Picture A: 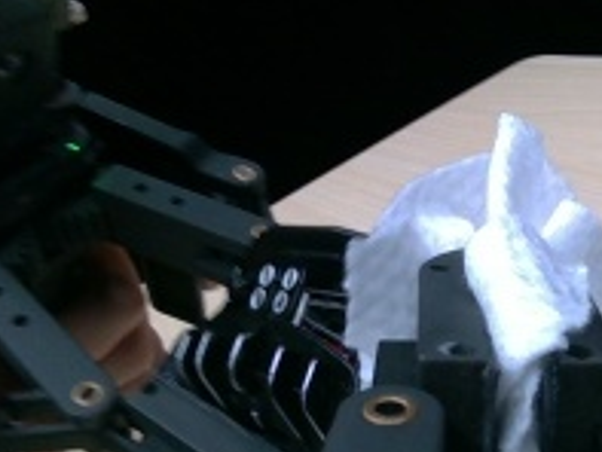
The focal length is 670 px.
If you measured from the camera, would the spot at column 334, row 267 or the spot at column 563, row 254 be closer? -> the spot at column 563, row 254
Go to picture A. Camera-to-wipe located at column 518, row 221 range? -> 9 cm
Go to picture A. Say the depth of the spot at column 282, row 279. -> 16 cm
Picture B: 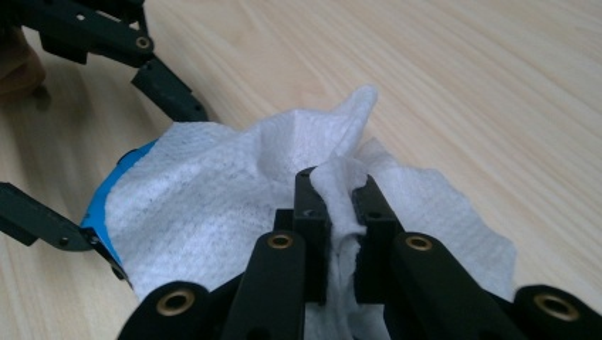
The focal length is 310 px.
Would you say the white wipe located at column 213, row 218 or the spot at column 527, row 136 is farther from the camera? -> the spot at column 527, row 136
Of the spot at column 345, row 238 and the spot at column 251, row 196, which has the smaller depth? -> the spot at column 345, row 238
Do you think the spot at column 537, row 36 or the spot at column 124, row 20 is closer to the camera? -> the spot at column 124, row 20
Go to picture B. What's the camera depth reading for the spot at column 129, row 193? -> 10 cm
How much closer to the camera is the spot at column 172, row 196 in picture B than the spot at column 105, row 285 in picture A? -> 10 cm
